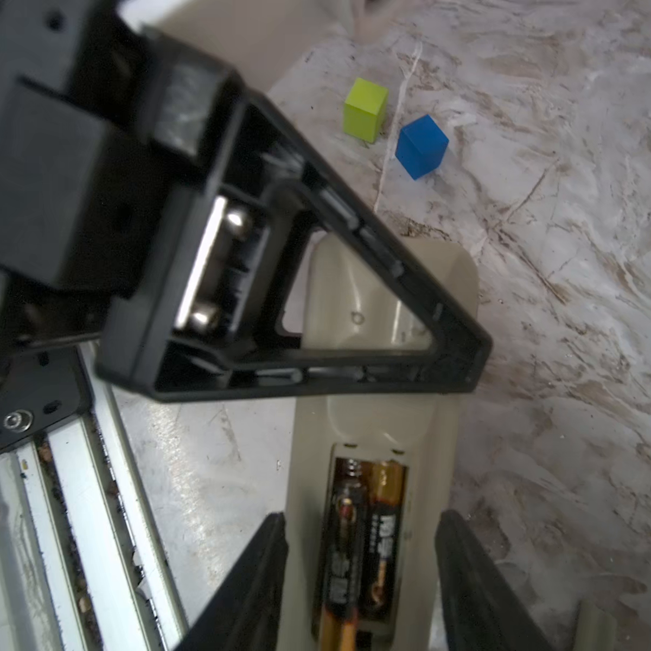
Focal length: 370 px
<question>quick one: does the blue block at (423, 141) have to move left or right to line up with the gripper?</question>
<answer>Left</answer>
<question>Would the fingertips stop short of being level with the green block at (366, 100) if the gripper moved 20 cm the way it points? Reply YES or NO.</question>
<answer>YES</answer>
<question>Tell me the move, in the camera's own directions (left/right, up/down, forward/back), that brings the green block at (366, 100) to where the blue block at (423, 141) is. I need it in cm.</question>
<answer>Right: 4.7 cm / down: 3.6 cm / back: 0.8 cm</answer>
